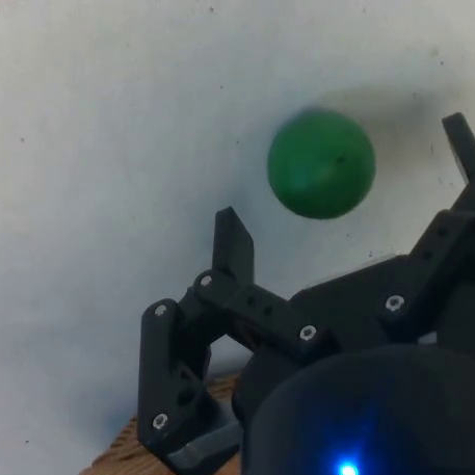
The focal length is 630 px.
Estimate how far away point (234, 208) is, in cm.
30.1
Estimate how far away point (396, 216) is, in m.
0.303
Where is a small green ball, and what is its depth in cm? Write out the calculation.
Location: (320, 164)
Edge pixels: (321, 109), (321, 218)
Size in the image = 218 − 109 = 109 px
True size ≈ 4.3 cm
Distance from the camera = focal length × true size / size in the image = 630 × 4.3 / 109 = 24.9 cm
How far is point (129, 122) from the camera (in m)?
0.269
